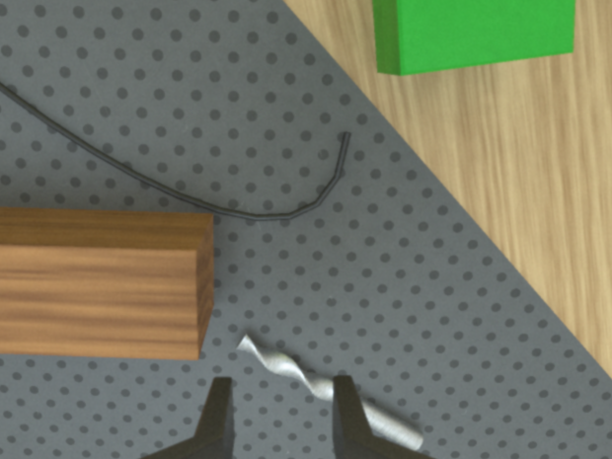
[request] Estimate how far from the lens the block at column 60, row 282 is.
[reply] Roughly 195 mm.
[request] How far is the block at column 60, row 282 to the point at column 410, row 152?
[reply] Roughly 156 mm.
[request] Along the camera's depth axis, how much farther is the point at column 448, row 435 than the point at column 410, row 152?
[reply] Roughly 49 mm.
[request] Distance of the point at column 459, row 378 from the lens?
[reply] Roughly 273 mm.
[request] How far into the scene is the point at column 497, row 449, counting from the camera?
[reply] Roughly 288 mm.
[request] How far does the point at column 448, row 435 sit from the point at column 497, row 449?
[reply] Roughly 28 mm.
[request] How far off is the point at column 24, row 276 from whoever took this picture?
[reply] Roughly 193 mm.
